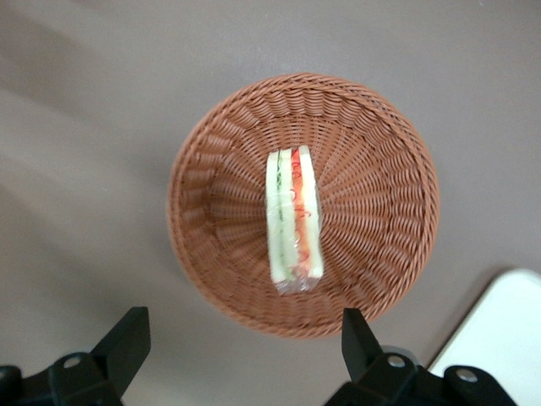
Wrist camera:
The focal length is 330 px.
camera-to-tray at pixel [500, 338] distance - 0.428m
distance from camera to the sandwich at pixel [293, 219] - 0.308m
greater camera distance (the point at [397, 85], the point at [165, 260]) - the point at [165, 260]
